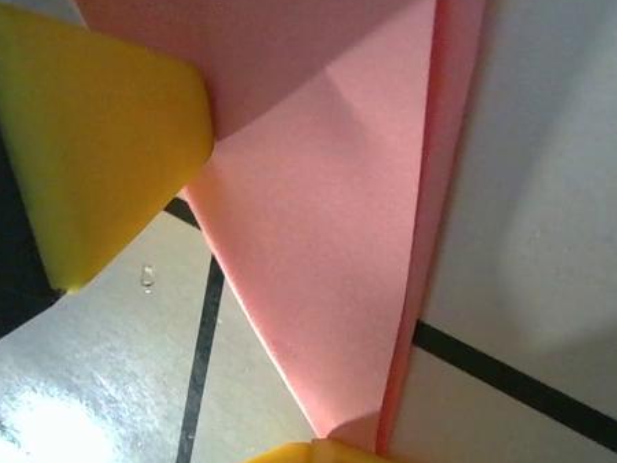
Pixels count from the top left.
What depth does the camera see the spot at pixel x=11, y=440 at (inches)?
6.5 inches
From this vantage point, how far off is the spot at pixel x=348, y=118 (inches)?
3.0 inches
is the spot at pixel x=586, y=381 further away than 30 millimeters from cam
yes
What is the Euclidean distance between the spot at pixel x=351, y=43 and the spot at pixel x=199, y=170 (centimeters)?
3.6 centimeters
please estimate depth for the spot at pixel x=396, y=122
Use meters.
0.073 meters
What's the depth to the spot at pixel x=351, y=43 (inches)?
3.0 inches
